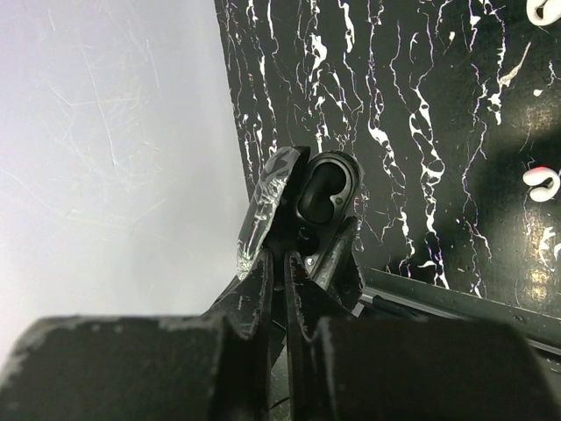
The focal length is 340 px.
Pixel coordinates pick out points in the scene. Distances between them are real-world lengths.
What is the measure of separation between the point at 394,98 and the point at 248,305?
13.63 inches

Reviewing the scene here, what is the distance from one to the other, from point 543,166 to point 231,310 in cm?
30.7

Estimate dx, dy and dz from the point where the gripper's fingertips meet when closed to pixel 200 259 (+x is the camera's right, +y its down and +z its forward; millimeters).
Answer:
(-164, 69, 530)

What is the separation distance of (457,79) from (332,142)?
17.5 centimetres

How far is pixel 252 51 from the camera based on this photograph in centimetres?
54.5

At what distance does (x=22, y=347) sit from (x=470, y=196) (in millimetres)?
368

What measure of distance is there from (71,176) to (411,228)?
1.646 feet

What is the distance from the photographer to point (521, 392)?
29 millimetres

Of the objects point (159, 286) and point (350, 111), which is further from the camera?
point (159, 286)

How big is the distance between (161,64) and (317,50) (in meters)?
0.300

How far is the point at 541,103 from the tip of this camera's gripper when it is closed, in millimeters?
264

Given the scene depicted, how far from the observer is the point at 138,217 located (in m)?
0.598

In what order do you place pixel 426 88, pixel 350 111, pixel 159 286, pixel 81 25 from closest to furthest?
pixel 426 88 → pixel 350 111 → pixel 81 25 → pixel 159 286

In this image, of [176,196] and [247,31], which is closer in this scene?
[247,31]

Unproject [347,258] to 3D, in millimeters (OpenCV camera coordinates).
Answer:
(35, 24, 190)

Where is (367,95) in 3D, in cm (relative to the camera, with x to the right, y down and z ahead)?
(9.7, -13.8, 39.8)

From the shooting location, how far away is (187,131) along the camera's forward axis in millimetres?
630

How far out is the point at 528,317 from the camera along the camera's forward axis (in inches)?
12.68

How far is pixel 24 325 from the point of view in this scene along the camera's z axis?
1.711 feet

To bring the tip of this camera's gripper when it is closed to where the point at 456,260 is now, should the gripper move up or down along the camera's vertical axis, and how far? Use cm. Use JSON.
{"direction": "down", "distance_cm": 2.9}

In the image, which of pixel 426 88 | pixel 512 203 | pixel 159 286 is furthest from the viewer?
pixel 159 286

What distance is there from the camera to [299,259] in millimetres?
132

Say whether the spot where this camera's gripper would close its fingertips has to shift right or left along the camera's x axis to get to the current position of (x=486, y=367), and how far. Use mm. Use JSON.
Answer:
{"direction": "right", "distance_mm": 20}

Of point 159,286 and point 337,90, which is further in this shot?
point 159,286

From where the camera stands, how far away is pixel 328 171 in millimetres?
146

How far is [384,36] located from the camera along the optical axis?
362 mm

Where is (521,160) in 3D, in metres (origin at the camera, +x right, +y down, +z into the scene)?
(0.204, -0.047, 0.292)
